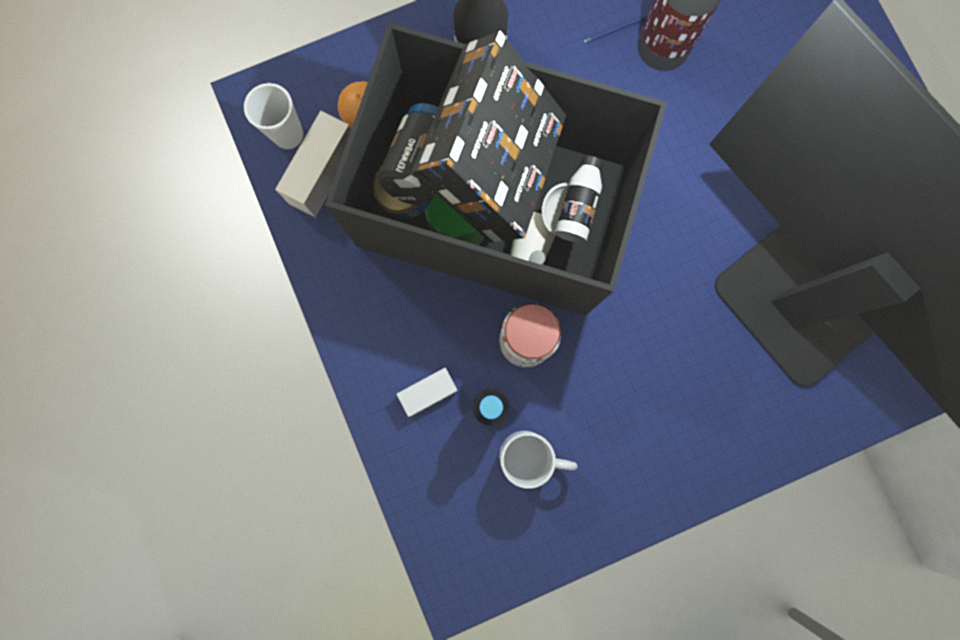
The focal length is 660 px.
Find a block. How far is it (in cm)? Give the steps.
Pixel: (315, 165)
Edge pixels: (294, 205), (341, 122)
Apparent size = sqrt((341 - 294)^2 + (205 - 122)^2) = 95 px
Actual size: about 14.7 cm
Depth = focal length * actual size / apparent size = 660 * 14.7 / 95 = 102.1 cm
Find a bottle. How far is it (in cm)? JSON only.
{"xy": [490, 407], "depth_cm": 88.1}
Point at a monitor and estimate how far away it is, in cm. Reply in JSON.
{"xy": [849, 211], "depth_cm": 77.9}
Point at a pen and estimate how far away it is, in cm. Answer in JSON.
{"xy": [617, 28], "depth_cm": 109.6}
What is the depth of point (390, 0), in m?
1.88
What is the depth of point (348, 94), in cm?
101.7
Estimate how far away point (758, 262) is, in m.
1.04
